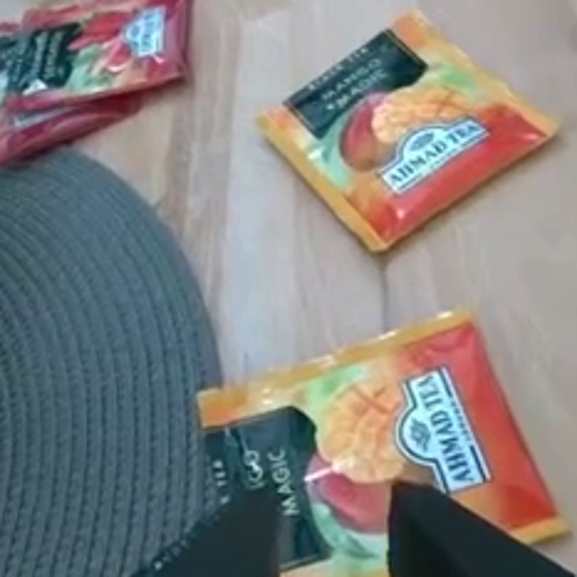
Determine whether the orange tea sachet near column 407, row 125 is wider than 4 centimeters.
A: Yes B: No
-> A: Yes
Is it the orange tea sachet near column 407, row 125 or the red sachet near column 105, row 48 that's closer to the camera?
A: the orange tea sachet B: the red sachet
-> A: the orange tea sachet
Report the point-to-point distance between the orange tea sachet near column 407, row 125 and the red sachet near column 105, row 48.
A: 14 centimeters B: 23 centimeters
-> A: 14 centimeters
